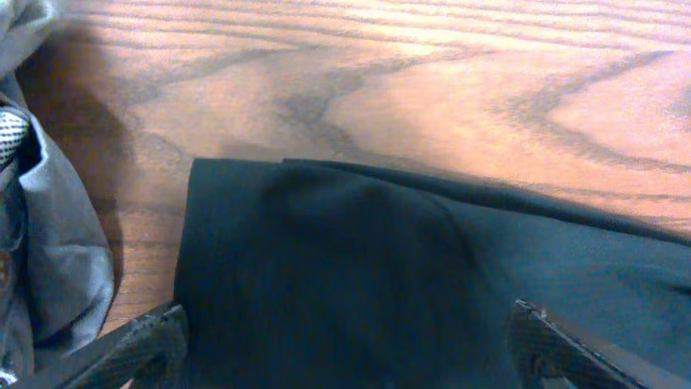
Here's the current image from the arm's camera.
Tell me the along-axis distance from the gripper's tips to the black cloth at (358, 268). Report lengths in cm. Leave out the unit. 4.3
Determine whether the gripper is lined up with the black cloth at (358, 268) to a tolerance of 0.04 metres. yep
